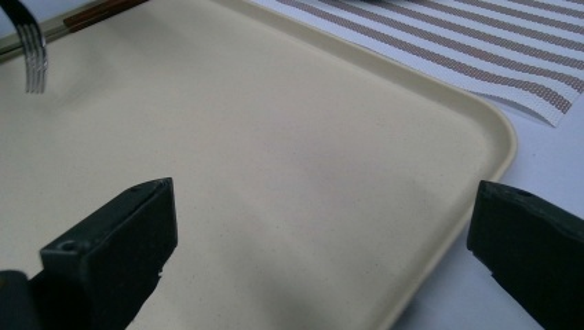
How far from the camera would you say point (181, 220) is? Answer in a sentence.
From the lens, point (181, 220) is about 0.153 meters away.
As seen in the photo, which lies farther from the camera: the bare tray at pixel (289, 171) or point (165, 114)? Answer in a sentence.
Measured from the camera, the farther of the bare tray at pixel (289, 171) and point (165, 114) is point (165, 114).
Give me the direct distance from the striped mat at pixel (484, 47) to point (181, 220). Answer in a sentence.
The estimated distance from point (181, 220) to the striped mat at pixel (484, 47) is 0.235 meters.
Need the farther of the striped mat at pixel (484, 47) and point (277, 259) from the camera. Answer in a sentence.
Comparing the striped mat at pixel (484, 47) with point (277, 259), the object at greater depth is the striped mat at pixel (484, 47).
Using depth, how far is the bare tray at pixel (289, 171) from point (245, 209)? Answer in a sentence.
The distance of the bare tray at pixel (289, 171) from point (245, 209) is about 0.031 meters.
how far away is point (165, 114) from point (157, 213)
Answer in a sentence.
The vector from point (157, 213) to point (165, 114) has a length of 0.144 meters.
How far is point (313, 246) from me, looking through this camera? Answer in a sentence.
Point (313, 246) is at a depth of 0.137 meters.
